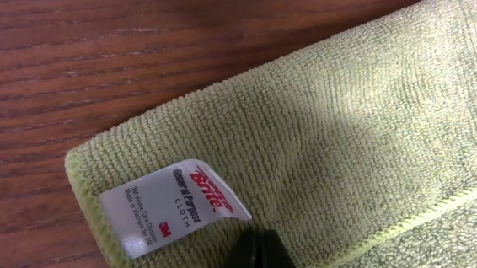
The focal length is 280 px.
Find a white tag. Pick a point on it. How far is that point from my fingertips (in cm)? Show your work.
Where the fingertips would meet: pixel (254, 243), depth ≈ 9.5 cm
White tag: pixel (158, 207), depth ≈ 8.7 cm
Forward = object depth - fingertip depth = 8.7 - 9.5 = -0.8 cm
Right of the fingertips ≈ -3.1 cm
Down from the fingertips ≈ -1.4 cm
Distance = √(forward² + right² + down²) = √((-0.8)² + (-3.1)² + (-1.4)²) = 3.5 cm
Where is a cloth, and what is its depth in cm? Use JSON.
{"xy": [359, 137], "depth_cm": 10.3}
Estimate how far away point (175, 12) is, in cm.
10.7
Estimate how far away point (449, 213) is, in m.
0.104
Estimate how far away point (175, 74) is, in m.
0.104
